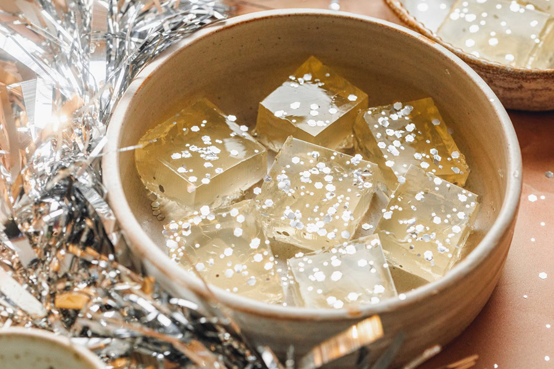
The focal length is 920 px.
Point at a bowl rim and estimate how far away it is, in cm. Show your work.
Location: (305, 313)
Edge pixels: (105, 181), (521, 190)
Apparent span = sqrt((521 - 105)**2 + (190 - 181)**2) = 416 px
True span ~ 14.3 cm
Distance = focal length * true span / apparent span = 920 * 14.3 / 416 = 31.6 cm
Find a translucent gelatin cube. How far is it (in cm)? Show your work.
Location: (200, 157)
Edge pixels: (135, 158), (266, 157)
Apparent span = sqrt((266 - 135)**2 + (158 - 157)**2) = 131 px
True span ~ 5.3 cm
Distance = focal length * true span / apparent span = 920 * 5.3 / 131 = 37.2 cm
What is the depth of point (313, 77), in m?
0.393
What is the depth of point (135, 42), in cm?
38.7
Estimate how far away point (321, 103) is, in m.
0.389
